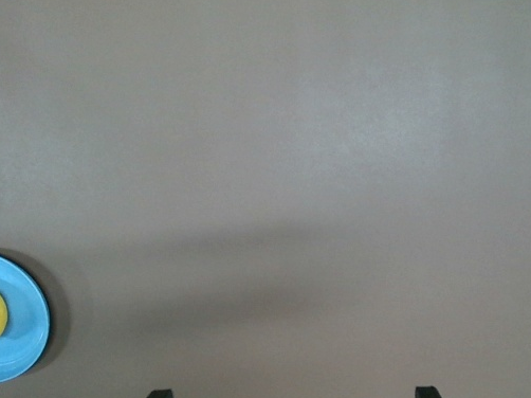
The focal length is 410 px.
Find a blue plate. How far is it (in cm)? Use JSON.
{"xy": [13, 318], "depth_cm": 58.7}
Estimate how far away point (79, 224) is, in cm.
57.8
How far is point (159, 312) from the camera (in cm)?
60.2
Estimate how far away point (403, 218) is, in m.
0.581
